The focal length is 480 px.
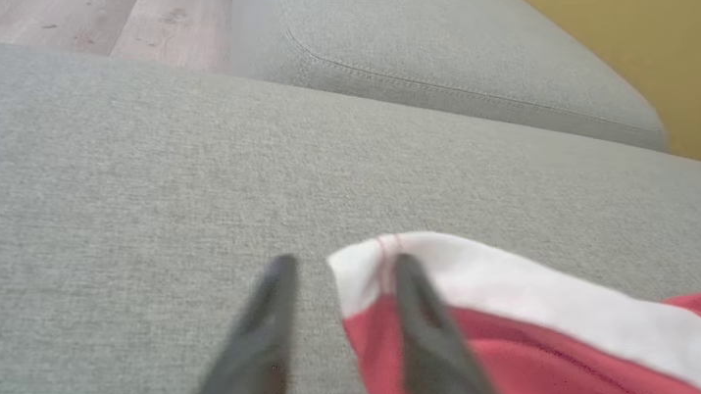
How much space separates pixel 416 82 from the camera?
522mm

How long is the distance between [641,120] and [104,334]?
2.261 feet

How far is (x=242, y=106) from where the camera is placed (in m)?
0.272

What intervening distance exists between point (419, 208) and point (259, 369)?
0.162m

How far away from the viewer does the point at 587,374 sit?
12.2 centimetres

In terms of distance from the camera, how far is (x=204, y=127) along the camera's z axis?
0.239 meters

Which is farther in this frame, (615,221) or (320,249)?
(615,221)

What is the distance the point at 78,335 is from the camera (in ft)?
0.431

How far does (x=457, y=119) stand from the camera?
351 millimetres

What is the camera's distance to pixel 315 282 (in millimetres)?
170

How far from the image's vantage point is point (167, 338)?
138mm

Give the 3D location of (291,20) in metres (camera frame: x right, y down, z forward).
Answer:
(-0.066, -0.199, 0.554)

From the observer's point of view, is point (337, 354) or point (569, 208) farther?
point (569, 208)

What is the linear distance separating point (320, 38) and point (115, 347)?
44.7 cm

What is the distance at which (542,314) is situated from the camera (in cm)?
12.4

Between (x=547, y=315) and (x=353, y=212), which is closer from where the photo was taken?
(x=547, y=315)

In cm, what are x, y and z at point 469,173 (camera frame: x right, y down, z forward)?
(6.6, -1.3, 26.9)

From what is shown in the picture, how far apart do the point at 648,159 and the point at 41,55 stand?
437mm

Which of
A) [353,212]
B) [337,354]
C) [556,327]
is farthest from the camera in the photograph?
[353,212]

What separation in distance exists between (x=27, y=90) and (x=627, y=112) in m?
0.650

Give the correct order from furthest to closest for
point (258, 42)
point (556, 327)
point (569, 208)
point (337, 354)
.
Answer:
point (258, 42), point (569, 208), point (337, 354), point (556, 327)

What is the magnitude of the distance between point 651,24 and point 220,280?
0.862 m

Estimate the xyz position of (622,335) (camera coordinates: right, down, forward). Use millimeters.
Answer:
(72, 37, 124)
